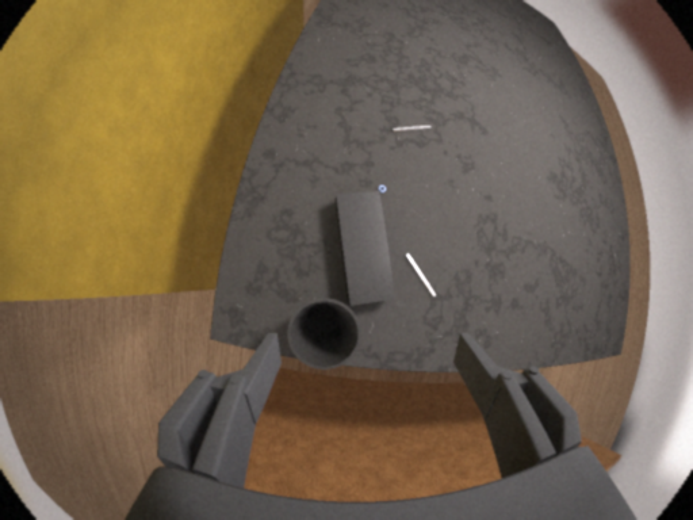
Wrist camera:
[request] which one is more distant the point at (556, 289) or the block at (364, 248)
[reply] The point at (556, 289)
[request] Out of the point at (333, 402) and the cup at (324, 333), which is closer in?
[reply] The cup at (324, 333)
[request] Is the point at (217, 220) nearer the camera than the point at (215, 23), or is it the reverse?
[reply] The point at (215, 23)
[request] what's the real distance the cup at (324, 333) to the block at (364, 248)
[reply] 131 millimetres
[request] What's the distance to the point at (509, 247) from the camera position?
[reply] 392 millimetres
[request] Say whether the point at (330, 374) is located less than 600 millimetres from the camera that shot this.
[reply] No
